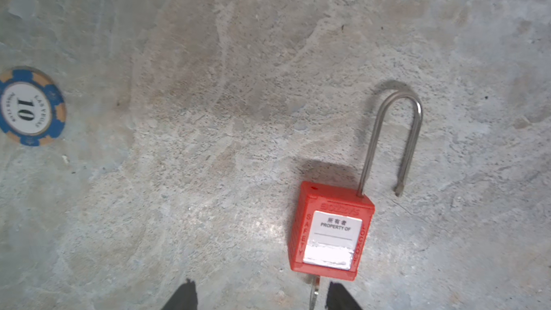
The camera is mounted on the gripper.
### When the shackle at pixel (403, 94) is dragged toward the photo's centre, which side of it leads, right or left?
left

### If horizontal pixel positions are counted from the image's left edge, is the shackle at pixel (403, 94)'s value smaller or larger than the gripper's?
larger

